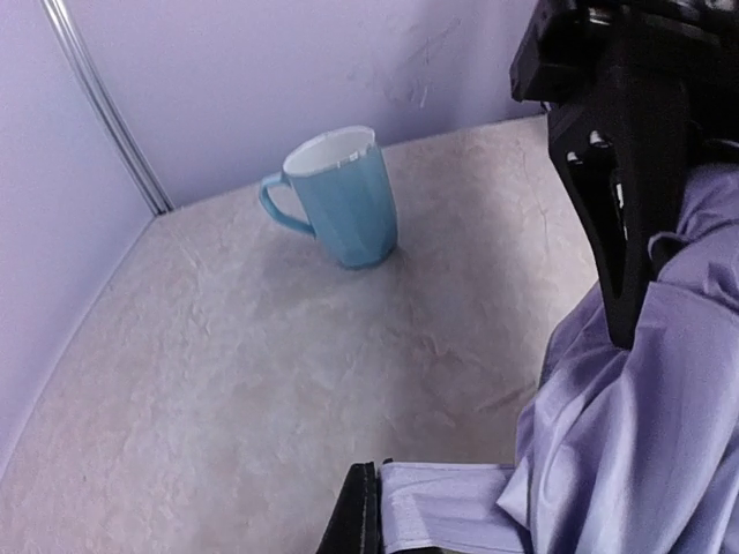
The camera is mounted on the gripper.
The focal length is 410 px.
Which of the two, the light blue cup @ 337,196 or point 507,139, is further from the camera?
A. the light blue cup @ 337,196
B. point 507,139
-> B
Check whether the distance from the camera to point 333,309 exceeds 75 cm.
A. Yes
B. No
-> B
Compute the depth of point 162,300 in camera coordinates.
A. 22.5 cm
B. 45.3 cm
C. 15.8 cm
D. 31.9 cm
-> B
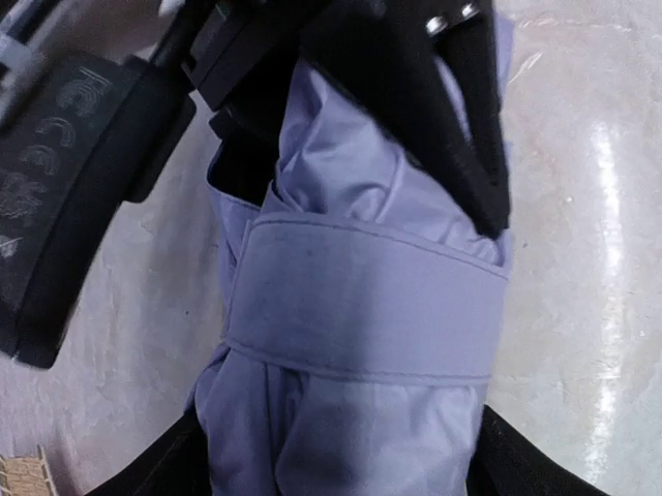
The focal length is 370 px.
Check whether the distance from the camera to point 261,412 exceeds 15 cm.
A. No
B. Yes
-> A
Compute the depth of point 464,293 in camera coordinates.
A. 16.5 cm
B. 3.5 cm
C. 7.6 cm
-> C
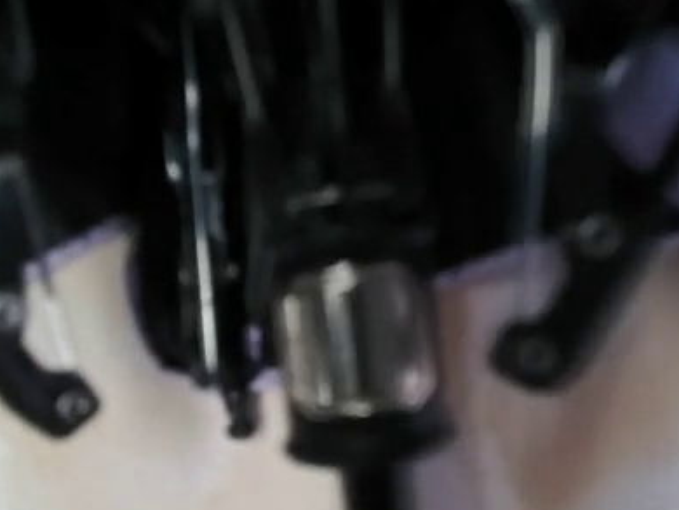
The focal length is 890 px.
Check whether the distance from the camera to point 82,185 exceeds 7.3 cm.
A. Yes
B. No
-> A
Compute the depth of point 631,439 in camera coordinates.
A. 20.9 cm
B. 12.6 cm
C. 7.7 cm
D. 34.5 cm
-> B
